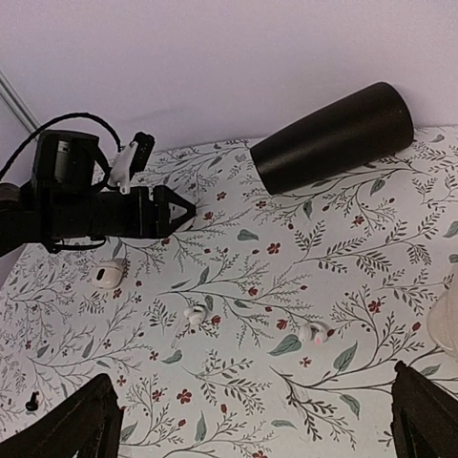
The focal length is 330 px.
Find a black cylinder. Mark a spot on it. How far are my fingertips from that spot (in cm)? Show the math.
Where the fingertips would meet: at (254, 393), depth ≈ 9.3 cm
Black cylinder: at (366, 126), depth ≈ 37.0 cm
Ahead = object depth - fingertip depth = 37.0 - 9.3 = 27.7 cm
Right of the fingertips ≈ 14.2 cm
Down from the fingertips ≈ -17.6 cm
Straight-line distance = sqrt(ahead^2 + right^2 + down^2) = sqrt(27.7^2 + 14.2^2 + (-17.6)^2) = 35.8 cm
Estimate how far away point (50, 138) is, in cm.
28.9
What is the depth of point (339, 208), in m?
0.40
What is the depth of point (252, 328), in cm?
33.4
